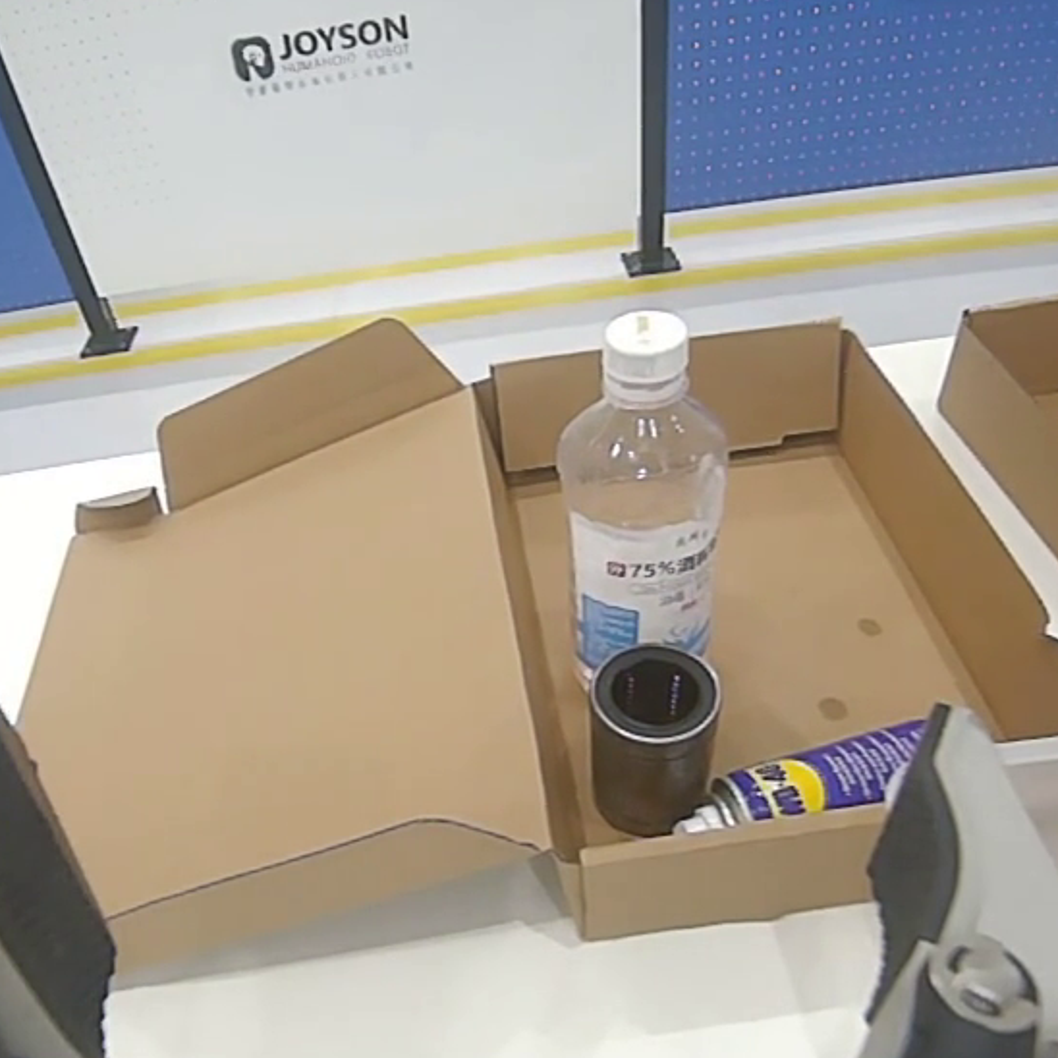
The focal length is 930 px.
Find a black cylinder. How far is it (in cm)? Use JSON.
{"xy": [651, 736], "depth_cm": 34.7}
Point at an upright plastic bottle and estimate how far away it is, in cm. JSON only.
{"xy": [641, 512], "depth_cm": 35.0}
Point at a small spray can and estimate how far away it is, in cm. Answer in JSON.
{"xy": [815, 788], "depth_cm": 35.5}
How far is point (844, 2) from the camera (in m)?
2.02
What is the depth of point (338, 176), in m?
2.25
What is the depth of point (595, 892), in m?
0.34
